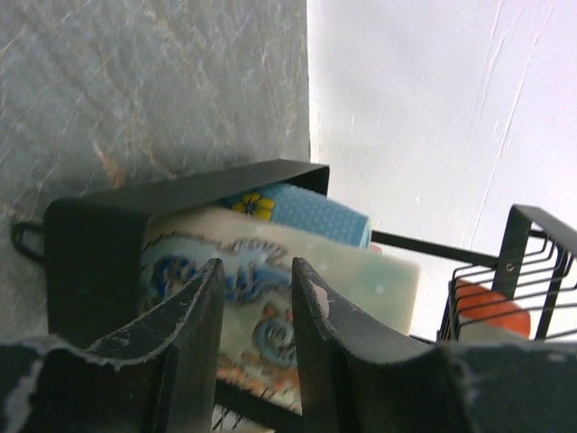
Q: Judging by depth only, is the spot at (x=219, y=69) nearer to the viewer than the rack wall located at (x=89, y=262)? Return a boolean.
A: False
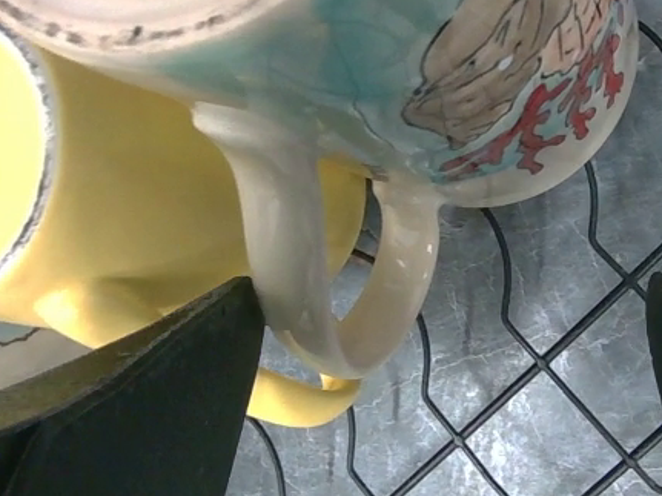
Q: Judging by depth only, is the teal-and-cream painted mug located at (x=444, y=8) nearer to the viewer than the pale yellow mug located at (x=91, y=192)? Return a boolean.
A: True
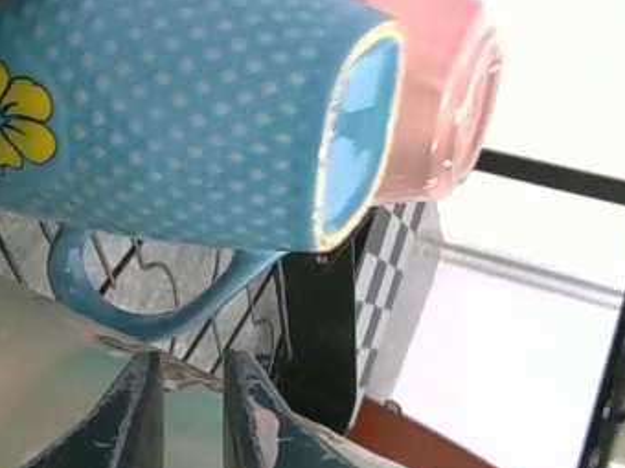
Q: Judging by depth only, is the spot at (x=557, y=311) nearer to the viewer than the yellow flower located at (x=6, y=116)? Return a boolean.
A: False
